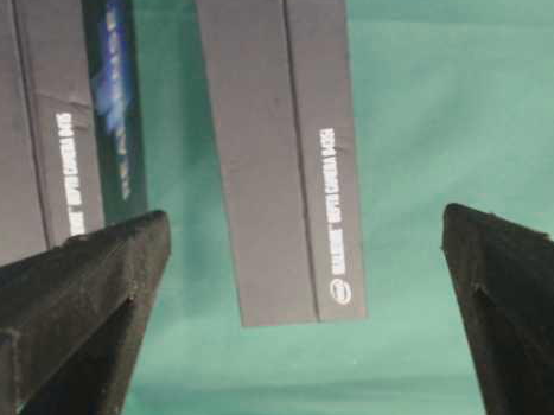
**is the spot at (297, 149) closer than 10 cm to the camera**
no

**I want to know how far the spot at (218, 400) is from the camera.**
43.7 cm

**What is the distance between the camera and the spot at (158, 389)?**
43.6 cm

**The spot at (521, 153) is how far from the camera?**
37.6 cm

